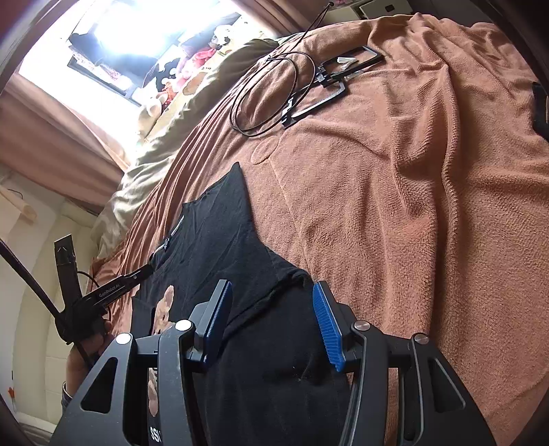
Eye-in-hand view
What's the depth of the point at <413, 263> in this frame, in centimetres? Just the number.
11.1
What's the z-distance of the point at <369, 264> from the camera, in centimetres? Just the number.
13.9
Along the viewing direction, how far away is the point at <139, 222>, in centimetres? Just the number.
64.4
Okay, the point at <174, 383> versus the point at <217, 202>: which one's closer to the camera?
point at <174, 383>
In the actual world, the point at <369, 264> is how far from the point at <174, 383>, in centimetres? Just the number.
13.4
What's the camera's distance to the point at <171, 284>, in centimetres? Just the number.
31.3
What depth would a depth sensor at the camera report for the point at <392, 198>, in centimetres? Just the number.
14.4
